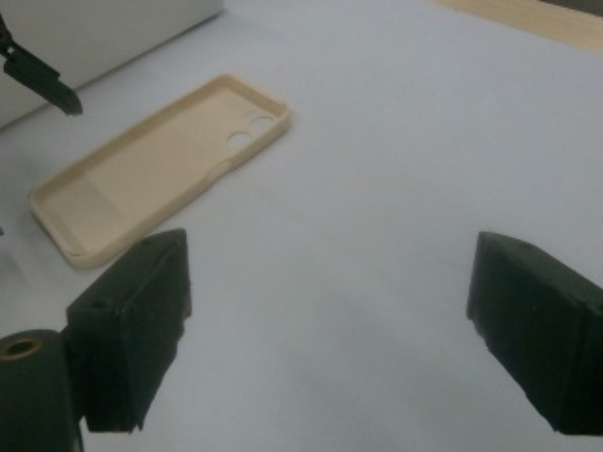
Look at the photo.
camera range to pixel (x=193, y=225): 24 cm.
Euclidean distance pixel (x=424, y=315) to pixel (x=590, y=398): 13 cm.
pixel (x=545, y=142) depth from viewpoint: 25 cm.
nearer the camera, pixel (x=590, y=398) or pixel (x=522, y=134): Pixel (x=590, y=398).
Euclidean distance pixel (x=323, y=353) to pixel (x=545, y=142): 19 cm.
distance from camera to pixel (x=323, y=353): 19 cm.
